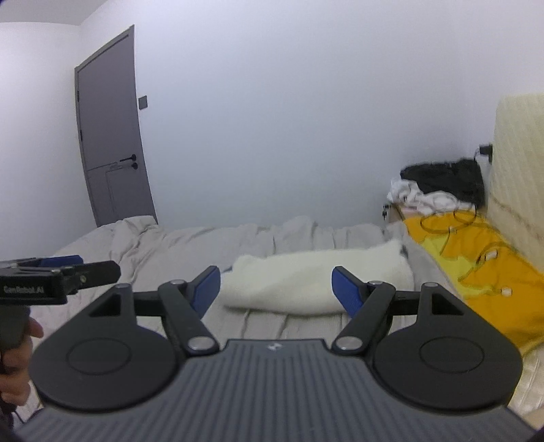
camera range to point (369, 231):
82 cm.
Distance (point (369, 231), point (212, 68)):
125 cm.
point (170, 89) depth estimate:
141 cm.
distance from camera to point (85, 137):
180 cm.
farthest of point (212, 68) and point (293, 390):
Point (212, 68).
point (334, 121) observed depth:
122 cm.
